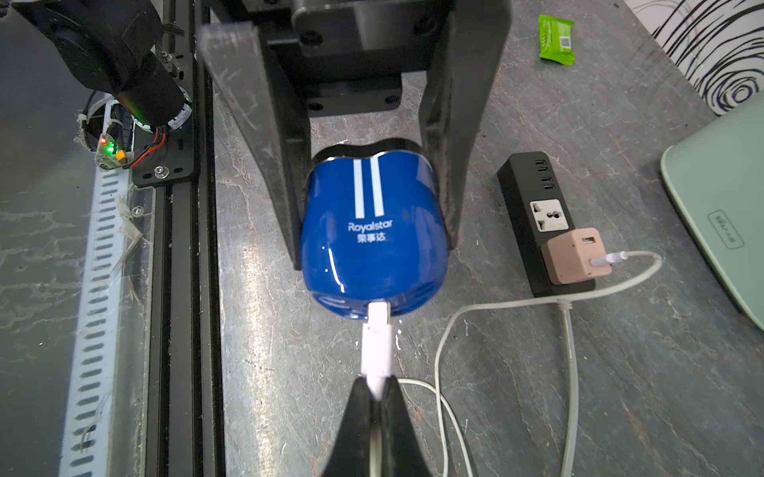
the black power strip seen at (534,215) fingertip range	27.1 cm
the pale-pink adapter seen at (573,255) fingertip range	22.7 cm
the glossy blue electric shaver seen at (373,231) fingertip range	5.3 cm
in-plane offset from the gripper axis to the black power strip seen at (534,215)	right by 17.2 cm; down by 2.2 cm
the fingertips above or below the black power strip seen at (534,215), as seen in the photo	below
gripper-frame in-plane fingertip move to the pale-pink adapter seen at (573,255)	right by 17.4 cm; down by 3.0 cm
